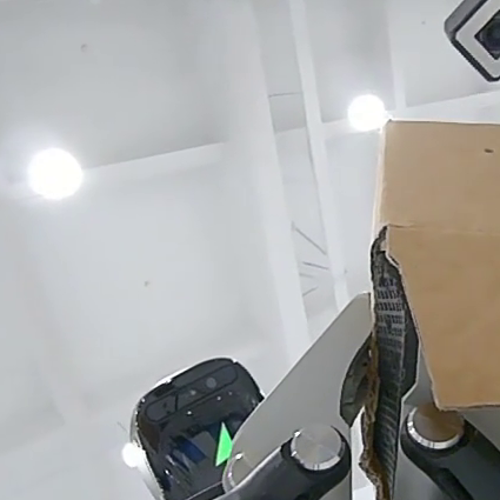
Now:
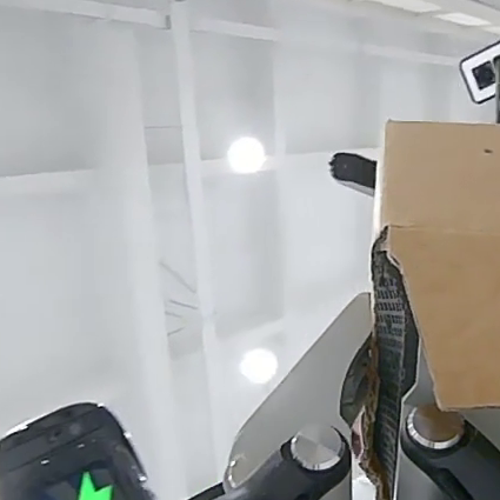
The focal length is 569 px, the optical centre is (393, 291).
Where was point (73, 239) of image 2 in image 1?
[216, 207]
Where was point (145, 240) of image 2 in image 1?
[278, 204]
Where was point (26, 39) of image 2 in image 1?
[158, 22]
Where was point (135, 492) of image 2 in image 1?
hidden
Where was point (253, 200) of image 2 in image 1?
[376, 157]
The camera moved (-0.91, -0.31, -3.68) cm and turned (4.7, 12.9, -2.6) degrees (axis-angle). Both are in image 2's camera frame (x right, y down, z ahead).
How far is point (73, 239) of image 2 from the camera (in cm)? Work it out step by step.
In image 1: (216, 207)
Lens distortion: small
Corrected for the turn = (216, 207) rotated by (-4.7, -12.9, 2.6) degrees = (68, 236)
Parallax in x = 68 - 73 = -5 px, too small to triangulate
Estimated depth ~ 336.5 cm
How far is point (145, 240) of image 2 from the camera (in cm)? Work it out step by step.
In image 1: (278, 204)
Lens distortion: small
Corrected for the turn = (278, 204) rotated by (-4.7, -12.9, 2.6) degrees = (141, 238)
Parallax in x = 141 - 145 = -4 px, too small to triangulate
Estimated depth ~ 360.3 cm
